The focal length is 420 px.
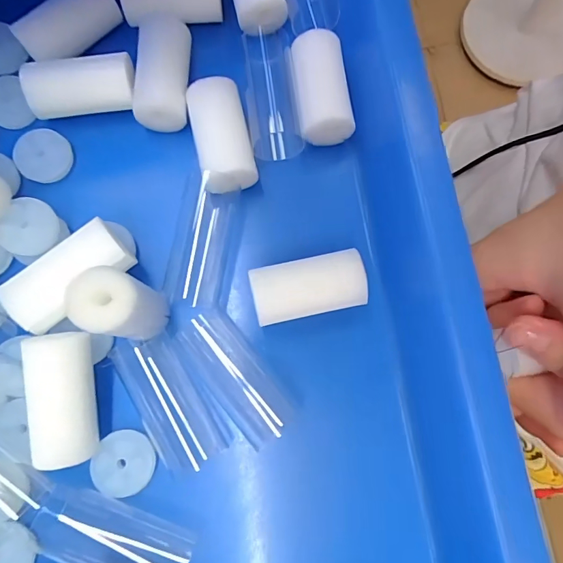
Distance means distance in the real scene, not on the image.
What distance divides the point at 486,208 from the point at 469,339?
262 millimetres

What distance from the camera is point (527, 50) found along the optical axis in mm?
1092

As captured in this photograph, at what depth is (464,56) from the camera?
43.32 inches

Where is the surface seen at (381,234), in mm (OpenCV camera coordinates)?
(41, -20, 173)

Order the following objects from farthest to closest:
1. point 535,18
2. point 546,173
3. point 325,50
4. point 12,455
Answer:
point 535,18, point 546,173, point 325,50, point 12,455

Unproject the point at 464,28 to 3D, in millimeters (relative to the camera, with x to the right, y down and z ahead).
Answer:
(465, -644, 1061)

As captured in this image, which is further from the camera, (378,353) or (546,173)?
(546,173)

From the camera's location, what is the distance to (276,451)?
0.516ft

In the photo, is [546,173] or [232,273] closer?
[232,273]

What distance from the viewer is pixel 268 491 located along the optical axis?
0.152 metres

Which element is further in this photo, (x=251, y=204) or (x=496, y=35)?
(x=496, y=35)

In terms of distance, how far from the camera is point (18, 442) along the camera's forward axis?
0.471ft

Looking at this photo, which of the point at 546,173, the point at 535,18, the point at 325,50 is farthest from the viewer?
the point at 535,18

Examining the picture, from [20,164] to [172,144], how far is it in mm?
60

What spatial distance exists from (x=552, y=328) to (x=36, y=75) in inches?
8.47

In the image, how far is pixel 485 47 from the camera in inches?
42.80

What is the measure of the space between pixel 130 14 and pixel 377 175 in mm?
124

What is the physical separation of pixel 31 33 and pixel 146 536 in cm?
19.5

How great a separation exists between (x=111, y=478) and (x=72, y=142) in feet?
0.429

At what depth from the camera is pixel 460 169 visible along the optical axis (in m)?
0.429

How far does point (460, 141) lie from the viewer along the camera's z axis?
1.430 feet

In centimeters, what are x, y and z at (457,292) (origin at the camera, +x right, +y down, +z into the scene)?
(6.9, 0.4, 16.3)

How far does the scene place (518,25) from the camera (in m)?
1.056
